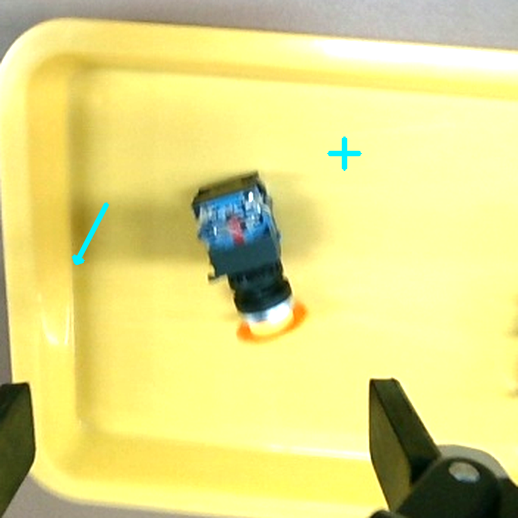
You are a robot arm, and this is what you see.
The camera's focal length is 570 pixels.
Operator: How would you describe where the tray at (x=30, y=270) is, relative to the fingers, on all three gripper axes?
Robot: It's 9.3 cm left, 0.2 cm up and 12.4 cm forward.
